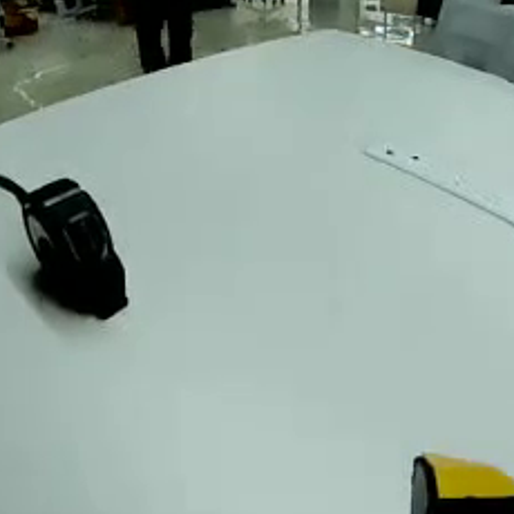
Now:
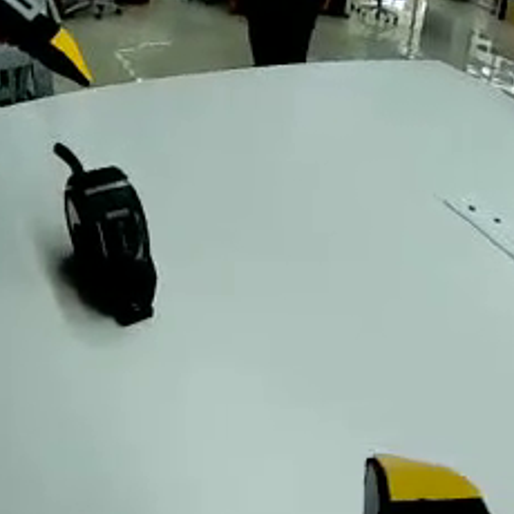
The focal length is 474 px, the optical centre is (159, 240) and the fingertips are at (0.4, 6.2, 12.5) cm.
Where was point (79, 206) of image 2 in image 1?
[41, 219]
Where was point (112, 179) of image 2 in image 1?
[65, 189]
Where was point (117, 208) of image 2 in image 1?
[77, 213]
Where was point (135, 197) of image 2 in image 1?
[90, 200]
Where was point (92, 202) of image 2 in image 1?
[53, 212]
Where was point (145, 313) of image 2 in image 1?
[121, 304]
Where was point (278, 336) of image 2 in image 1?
[244, 299]
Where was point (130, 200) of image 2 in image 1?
[86, 203]
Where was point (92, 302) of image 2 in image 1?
[68, 305]
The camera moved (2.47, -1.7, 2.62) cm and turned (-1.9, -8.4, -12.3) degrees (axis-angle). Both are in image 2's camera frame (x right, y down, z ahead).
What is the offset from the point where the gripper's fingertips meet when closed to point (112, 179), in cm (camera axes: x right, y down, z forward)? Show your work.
Match in image 1: (65, 189)
Lens distortion: small
With the camera's turn undone = (65, 189) rotated by (1.9, 8.4, 12.3) degrees = (149, 163)
Parallax in x = 149 − 112 = 37 px
Pixels from centre = 149 − 159 = -10 px
Depth = (focal length × move right − pixels from centre × move ahead) / parallax = (474 × 2.47 − (-10) × 2.62) / 37 = (1170.78 − (-26.2)) / 37 = 1196.98 / 37 = 32.4 cm
Right of the camera = (x − centre x) × depth / focal length = (112 − 159) × 32.4 / 474 = -3.2 cm
Down from the camera = (y − centre y) × depth / focal length = (179 − 240) × 32.4 / 474 = -4.2 cm
Offset = (right, down, depth) − fingertips = (-3.2, -4.2, 32.4) − (0.4, 6.2, 12.5) = (-3.6, -10.4, 19.9) cm
Would the fingertips close on that exact spot? no
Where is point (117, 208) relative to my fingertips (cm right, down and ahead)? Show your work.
Match in image 1: (77, 213)
Lens distortion: small
With the camera's turn undone = (77, 213) rotated by (1.9, 8.4, 12.3) degrees = (156, 188)
Parallax in x = 156 − 117 = 39 px
Pixels from centre = 156 − 159 = -3 px
Depth = (focal length × move right − pixels from centre × move ahead) / parallax = (474 × 2.47 − (-3) × 2.62) / 39 = (1170.78 − (-7.86)) / 39 = 1178.64 / 39 = 30.2 cm
Right of the camera = (x − centre x) × depth / focal length = (117 − 159) × 30.2 / 474 = -2.7 cm
Down from the camera = (y − centre y) × depth / focal length = (208 − 240) × 30.2 / 474 = -2.0 cm
Offset = (right, down, depth) − fingertips = (-2.7, -2.0, 30.2) − (0.4, 6.2, 12.5) = (-3.1, -8.2, 17.7) cm
Would the fingertips close on that exact spot? no
